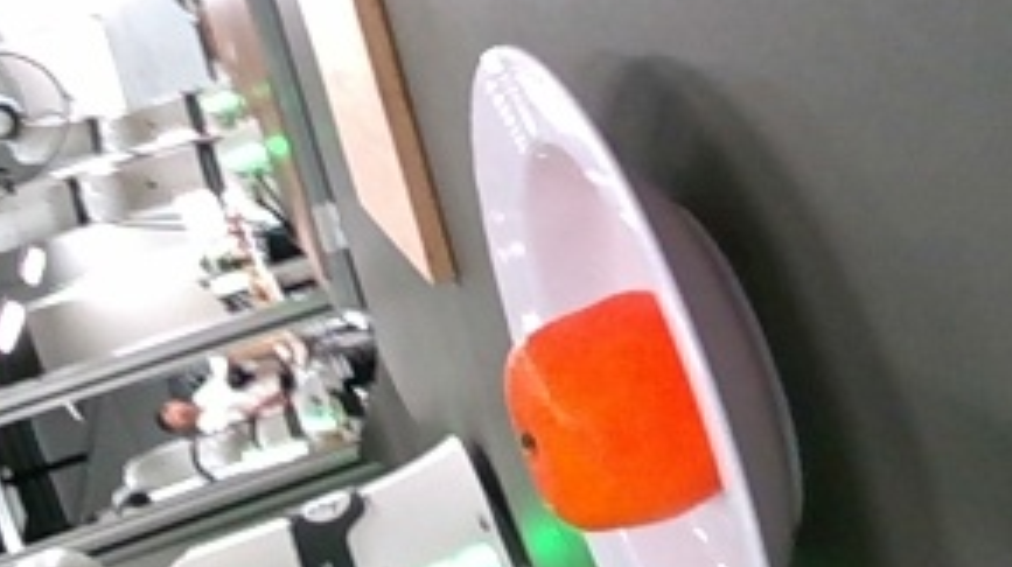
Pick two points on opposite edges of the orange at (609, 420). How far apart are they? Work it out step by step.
Actual size: about 6.3 cm
Opposite edges: (568, 311), (648, 524)
Size in the image = sqrt((648 - 568)^2 + (524 - 311)^2) = 228 px
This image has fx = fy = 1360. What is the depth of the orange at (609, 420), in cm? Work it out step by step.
Distance from the camera = focal length * actual size / size in the image = 1360 * 6.3 / 228 = 37.6 cm
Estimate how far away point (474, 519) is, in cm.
96.1
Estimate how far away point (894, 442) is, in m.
0.290
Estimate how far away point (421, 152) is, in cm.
83.1
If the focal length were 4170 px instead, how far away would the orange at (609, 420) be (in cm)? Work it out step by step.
Distance from the camera = focal length * actual size / size in the image = 4170 * 6.3 / 228 = 115.2 cm
